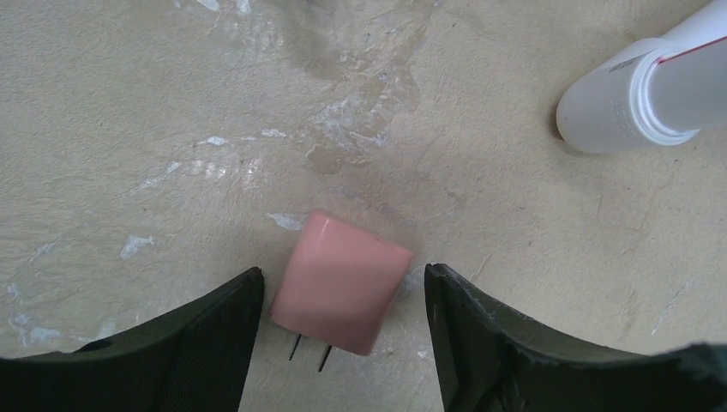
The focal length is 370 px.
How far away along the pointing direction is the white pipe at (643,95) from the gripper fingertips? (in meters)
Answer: 0.026 meters
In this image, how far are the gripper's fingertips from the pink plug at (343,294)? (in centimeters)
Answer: 1.9 centimeters
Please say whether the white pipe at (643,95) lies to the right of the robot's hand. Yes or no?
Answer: Yes
